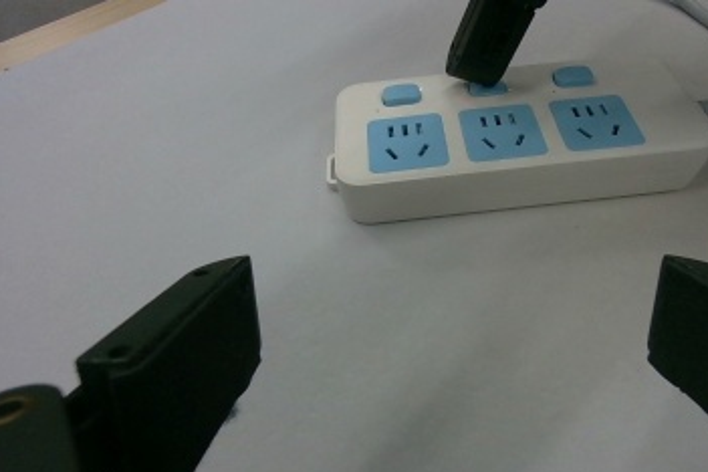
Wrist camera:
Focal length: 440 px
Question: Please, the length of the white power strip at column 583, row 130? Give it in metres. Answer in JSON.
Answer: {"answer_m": 0.165}

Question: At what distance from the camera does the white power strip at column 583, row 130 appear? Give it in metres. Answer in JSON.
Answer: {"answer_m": 0.189}

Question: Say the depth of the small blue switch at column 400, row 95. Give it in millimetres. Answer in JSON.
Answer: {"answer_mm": 207}

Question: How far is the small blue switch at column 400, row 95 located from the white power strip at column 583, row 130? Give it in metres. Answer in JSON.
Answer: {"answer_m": 0.085}

